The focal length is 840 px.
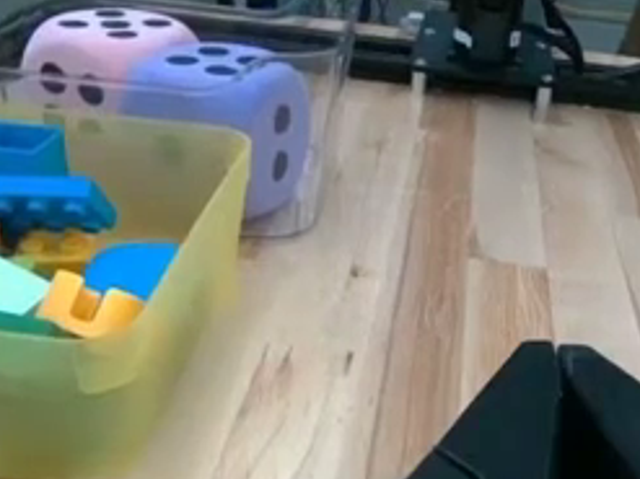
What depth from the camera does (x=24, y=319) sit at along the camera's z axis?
0.321 m

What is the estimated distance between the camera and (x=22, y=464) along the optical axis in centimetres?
31.1

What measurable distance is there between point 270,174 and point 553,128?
291 millimetres

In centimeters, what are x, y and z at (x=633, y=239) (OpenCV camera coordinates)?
(19.2, 0.0, 48.9)

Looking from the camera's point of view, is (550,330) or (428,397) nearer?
(428,397)

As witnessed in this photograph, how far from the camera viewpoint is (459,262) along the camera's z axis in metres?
0.457

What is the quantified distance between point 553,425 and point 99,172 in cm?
39.0

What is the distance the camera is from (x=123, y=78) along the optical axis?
474 millimetres

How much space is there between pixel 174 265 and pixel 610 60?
591 millimetres

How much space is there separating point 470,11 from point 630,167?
19.8cm

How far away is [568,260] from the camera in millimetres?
463

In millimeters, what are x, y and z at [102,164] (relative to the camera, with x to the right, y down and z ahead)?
(-103, -37, 439)

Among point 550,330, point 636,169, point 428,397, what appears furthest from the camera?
point 636,169

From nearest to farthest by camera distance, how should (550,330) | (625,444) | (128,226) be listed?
(625,444)
(550,330)
(128,226)

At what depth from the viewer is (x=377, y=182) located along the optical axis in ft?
1.798

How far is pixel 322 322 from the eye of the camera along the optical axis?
40.6cm

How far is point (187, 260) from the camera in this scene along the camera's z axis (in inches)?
13.11

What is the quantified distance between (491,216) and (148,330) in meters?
0.269

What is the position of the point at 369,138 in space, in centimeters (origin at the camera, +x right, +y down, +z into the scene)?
(3.8, -7.4, 61.8)

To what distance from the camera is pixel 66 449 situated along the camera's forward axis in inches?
11.97

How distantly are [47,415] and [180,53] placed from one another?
240 millimetres

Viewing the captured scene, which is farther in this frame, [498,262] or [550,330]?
[498,262]

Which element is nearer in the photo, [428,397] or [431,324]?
[428,397]
